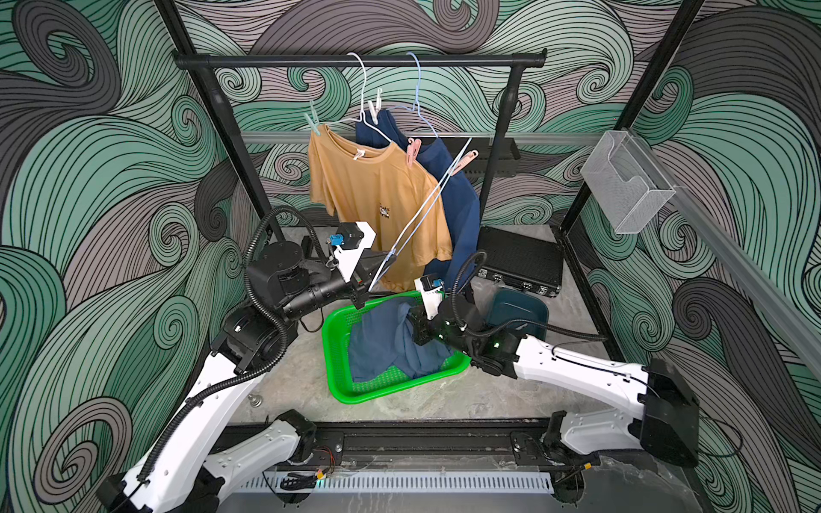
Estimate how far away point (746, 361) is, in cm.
62.0
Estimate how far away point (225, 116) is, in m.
0.618
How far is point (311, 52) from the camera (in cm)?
80.9
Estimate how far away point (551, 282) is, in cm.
100.1
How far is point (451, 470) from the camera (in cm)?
72.4
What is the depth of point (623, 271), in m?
0.963
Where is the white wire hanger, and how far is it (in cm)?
(363, 118), 62.9 cm
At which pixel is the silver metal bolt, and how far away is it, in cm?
(256, 401), 80.5 cm
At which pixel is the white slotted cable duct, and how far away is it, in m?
(508, 482), 0.712 m
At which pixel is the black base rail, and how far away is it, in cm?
(489, 442), 76.4 cm
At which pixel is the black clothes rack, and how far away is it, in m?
(207, 64), 0.549 m
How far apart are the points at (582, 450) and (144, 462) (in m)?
0.716
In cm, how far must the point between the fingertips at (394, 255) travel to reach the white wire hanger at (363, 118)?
29.5
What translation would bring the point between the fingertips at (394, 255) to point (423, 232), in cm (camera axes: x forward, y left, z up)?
15.4, -6.1, 5.1
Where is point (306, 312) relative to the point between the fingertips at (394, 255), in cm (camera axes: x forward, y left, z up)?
-8.1, 13.0, -8.4
